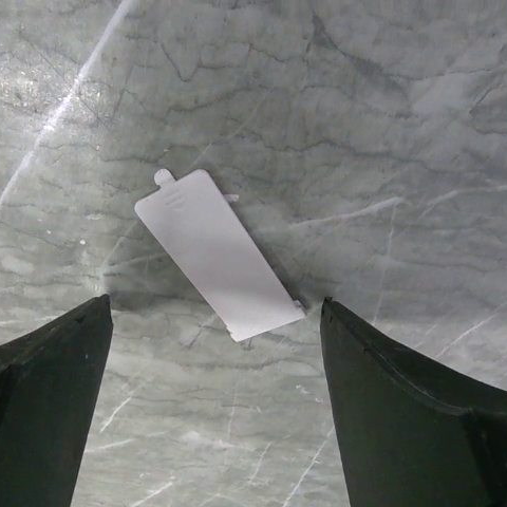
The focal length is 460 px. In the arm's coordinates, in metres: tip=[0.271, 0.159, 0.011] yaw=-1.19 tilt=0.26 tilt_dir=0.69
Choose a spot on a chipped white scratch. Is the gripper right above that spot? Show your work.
Chipped white scratch: pixel (99, 47)
Spot straight below the gripper: (214, 302)
Offset right in the image: about -0.024 m
Offset up in the image: about 0.079 m
Image right, in the arm's axes = (cos(yaw), sin(yaw)) = (cos(-1.19), sin(-1.19)) = (0.372, -0.928)
Image up, in the arm's axes = (-sin(yaw), cos(yaw)) = (0.928, 0.372)
Move = offset right * image right + offset up * image up = -0.024 * (0.372, -0.928) + 0.079 * (0.928, 0.372) = (0.064, 0.052) m
New position = tip + move = (0.271, 0.159) + (0.064, 0.052) = (0.335, 0.211) m
Length of the move = sqrt(0.064^2 + 0.052^2) = 0.082 m
Lined up (within 0.02 m)? 0.082 >= 0.02, so no
